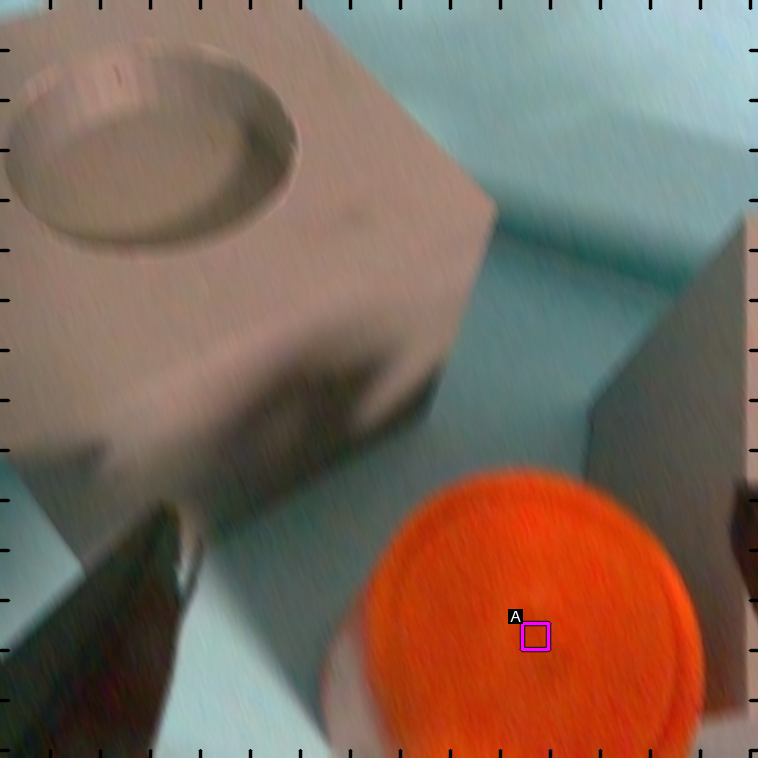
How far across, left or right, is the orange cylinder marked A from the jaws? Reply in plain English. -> About 1.6 cm to the right.
